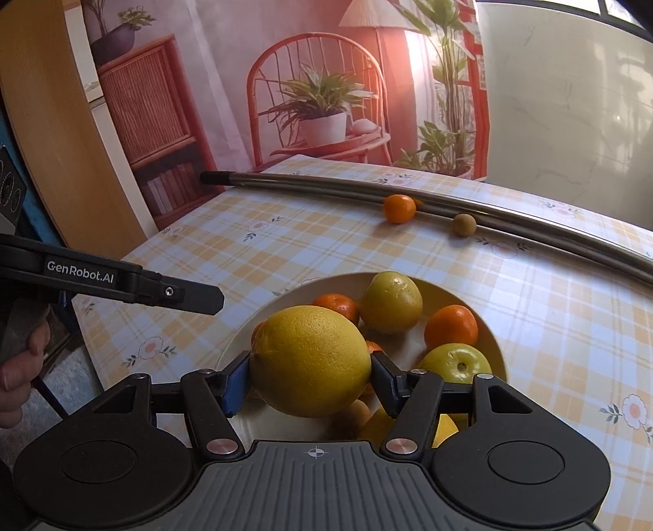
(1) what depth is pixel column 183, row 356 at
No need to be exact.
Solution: About 26 cm from the camera.
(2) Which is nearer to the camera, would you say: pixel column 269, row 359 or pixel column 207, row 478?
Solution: It's pixel column 207, row 478.
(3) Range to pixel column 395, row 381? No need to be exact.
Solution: Roughly 10 cm.
